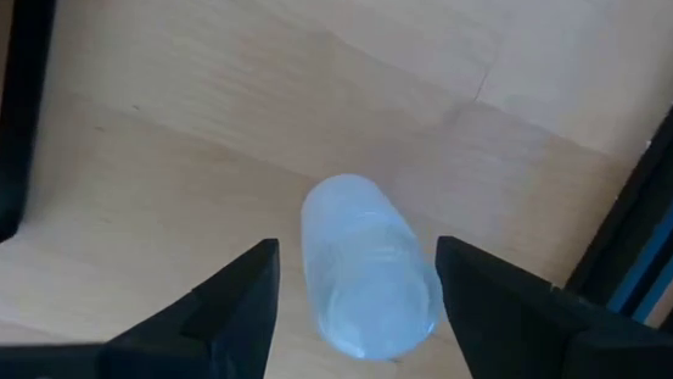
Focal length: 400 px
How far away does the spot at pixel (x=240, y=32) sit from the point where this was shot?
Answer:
5.1in.
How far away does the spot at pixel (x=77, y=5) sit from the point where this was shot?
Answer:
4.8in.
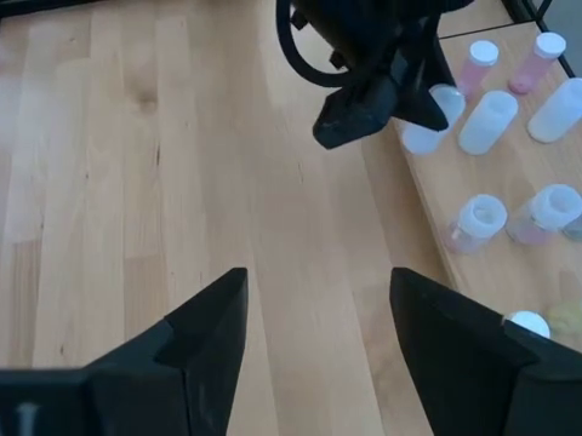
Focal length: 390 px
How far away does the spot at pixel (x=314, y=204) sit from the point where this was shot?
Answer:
17.3in.
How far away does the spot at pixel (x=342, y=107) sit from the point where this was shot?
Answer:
9.9in.
